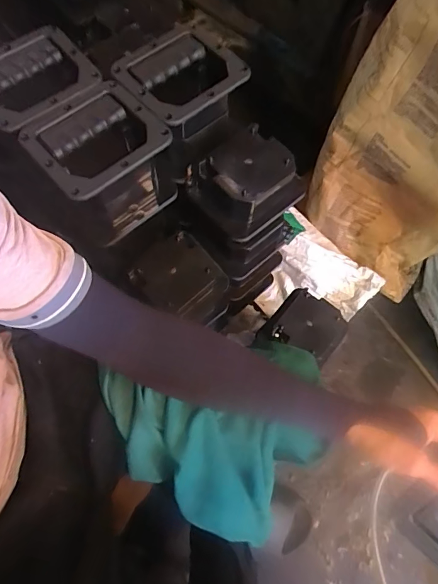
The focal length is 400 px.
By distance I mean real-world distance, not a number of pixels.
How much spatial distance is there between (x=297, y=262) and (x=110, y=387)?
0.588m

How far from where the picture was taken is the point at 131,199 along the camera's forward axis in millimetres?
570

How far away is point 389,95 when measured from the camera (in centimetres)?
70.3

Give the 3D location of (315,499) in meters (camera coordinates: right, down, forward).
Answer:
(0.202, 0.433, 0.828)

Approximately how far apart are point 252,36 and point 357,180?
793mm

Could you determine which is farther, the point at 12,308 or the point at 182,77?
the point at 182,77

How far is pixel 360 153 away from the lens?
81.9 centimetres

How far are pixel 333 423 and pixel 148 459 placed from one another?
0.718 feet

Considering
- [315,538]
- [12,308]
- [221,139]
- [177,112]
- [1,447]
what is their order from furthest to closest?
[315,538] → [221,139] → [177,112] → [1,447] → [12,308]

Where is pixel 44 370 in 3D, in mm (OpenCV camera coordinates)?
(-221, 101, 505)

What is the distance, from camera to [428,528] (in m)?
0.404

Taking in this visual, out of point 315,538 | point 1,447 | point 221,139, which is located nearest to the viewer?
point 1,447

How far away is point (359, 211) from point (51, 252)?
0.740m

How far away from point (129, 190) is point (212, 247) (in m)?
0.194

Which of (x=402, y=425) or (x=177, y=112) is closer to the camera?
(x=402, y=425)

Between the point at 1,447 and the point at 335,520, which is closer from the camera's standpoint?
the point at 1,447

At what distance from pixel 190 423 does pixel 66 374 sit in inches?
6.99

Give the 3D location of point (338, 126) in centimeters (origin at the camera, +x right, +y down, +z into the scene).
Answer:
(25.3, -34.8, 83.7)

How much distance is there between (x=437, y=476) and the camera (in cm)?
37.9

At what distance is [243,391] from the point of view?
417 mm

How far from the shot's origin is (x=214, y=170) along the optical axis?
0.561m

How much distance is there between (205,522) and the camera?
477 millimetres

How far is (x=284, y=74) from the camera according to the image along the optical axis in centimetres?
126.6
